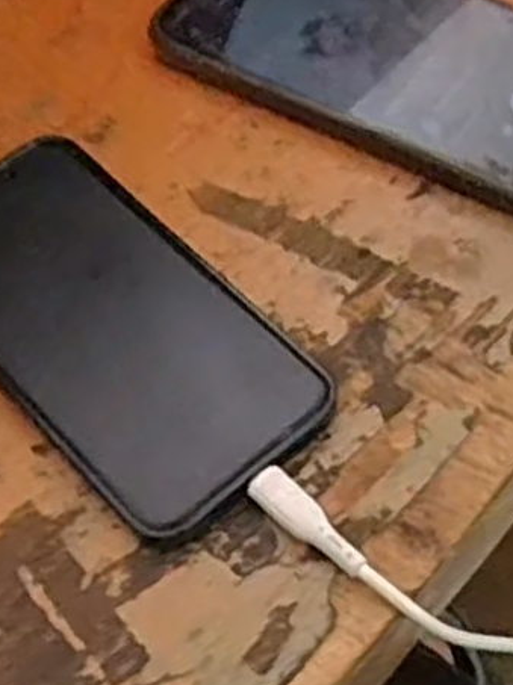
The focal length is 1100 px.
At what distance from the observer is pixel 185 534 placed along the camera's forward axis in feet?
1.01

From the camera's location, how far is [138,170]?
1.267 ft

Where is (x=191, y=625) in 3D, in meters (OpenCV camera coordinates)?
(-0.018, 0.077, 0.294)

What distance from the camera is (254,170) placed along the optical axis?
382 millimetres

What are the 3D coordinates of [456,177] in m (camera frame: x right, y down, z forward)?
(0.067, -0.055, 0.368)

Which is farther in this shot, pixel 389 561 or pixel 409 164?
pixel 409 164

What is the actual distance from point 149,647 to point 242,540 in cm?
3.9

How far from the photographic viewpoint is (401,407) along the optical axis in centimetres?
32.7

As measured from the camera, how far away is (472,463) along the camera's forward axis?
31.5cm

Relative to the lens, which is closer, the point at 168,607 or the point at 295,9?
the point at 168,607

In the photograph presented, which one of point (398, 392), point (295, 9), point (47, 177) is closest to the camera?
point (398, 392)

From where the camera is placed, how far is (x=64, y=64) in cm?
41.9

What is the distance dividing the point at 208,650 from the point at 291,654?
0.073ft

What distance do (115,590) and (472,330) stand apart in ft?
0.44

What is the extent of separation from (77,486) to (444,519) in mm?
106

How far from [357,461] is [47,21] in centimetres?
22.4

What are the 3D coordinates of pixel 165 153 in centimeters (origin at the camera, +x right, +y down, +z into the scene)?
(-3.1, -6.6, 39.0)

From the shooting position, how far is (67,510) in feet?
1.03

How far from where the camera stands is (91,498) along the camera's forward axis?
31.6 cm

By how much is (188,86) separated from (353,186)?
7.7 cm

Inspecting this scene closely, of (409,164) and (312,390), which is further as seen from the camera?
(409,164)

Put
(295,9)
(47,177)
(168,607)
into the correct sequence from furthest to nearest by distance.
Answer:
(295,9) > (47,177) > (168,607)

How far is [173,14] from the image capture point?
41.2cm
